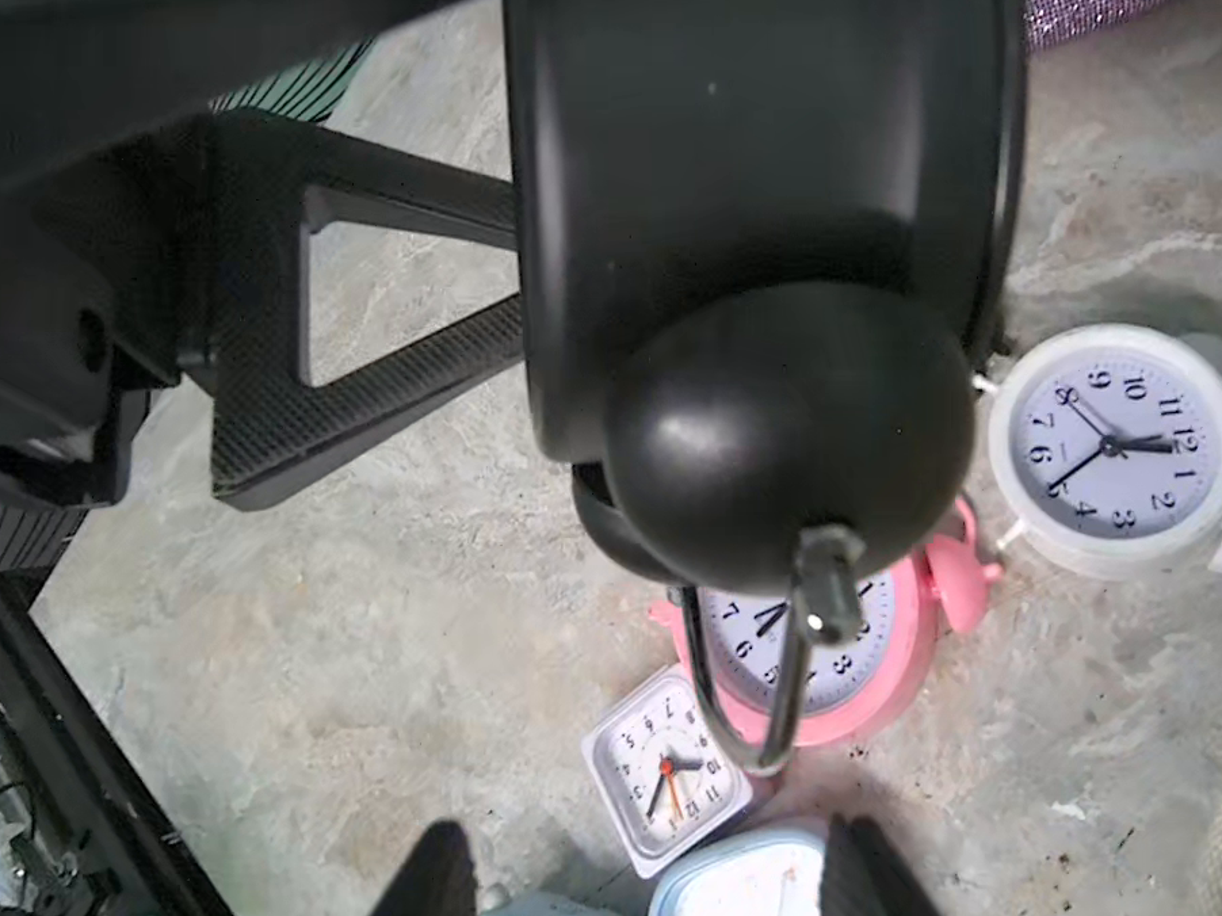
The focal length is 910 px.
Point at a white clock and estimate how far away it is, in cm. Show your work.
Pixel: (1118, 412)
Edges: (1147, 329), (1160, 569)
Apparent size = √((1160 - 1147)² + (569 - 329)²) = 240 px
True size ≈ 8.4 cm
Depth = focal length × true size / apparent size = 910 × 8.4 / 240 = 31.9 cm
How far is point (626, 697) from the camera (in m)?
0.424
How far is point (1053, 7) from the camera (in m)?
0.418
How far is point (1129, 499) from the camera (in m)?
0.342
